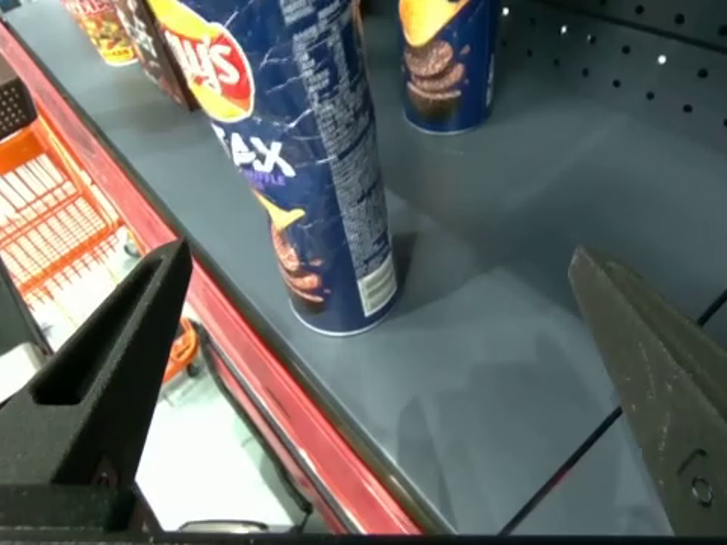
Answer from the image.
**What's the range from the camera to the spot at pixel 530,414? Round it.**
24 cm

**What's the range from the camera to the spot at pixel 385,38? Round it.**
46 cm

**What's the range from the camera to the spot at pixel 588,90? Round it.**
36 cm

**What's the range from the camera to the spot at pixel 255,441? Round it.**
113 cm

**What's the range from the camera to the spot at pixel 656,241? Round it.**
29 cm

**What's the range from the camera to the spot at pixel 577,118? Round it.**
36 cm

